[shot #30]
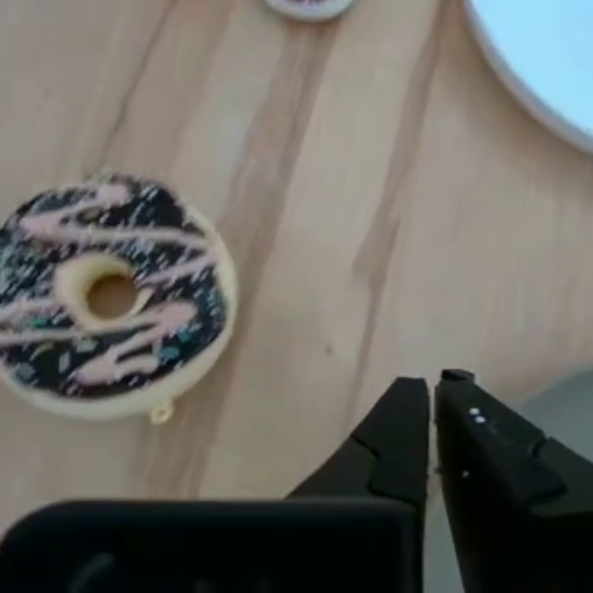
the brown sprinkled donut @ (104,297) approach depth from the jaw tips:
2.9 inches
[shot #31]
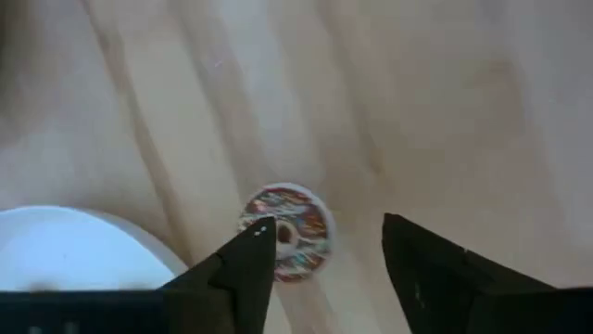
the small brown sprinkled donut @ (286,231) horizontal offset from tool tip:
0.6 inches left
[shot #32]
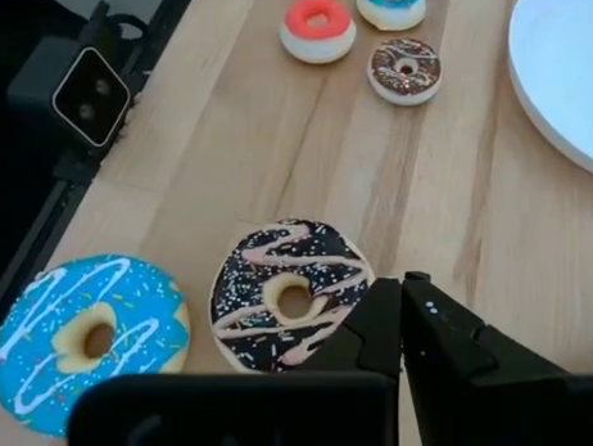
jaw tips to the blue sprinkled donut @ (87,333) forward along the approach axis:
2.6 inches
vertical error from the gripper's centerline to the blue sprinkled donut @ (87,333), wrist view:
2.5 inches down
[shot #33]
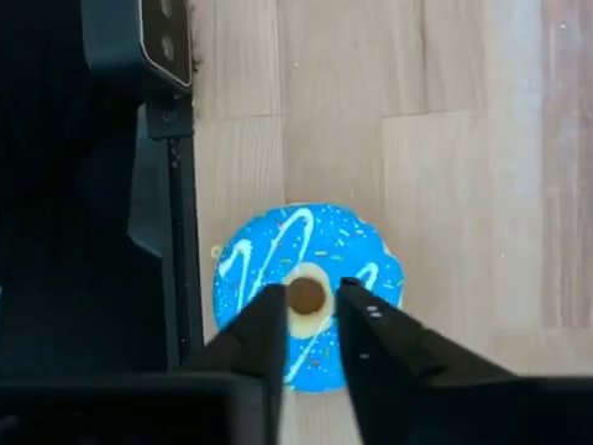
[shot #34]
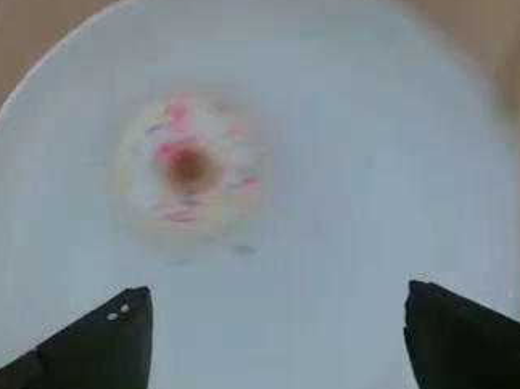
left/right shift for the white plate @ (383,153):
1.9 inches right
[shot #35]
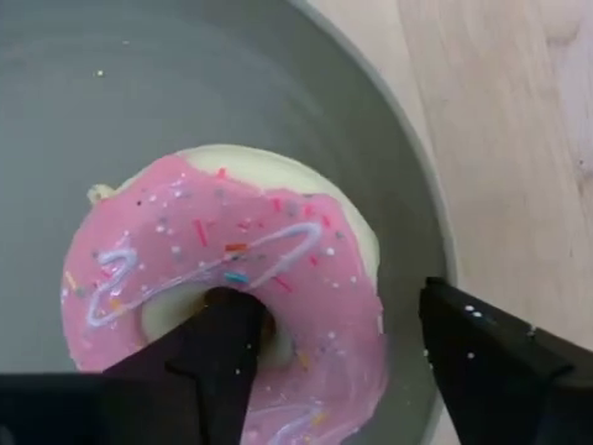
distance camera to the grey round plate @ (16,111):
4.5 inches
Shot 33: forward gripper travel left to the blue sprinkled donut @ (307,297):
2.0 inches
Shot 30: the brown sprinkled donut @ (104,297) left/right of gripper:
Left
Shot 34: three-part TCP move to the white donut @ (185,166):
1.0 inches left, 0.2 inches up, 3.2 inches forward
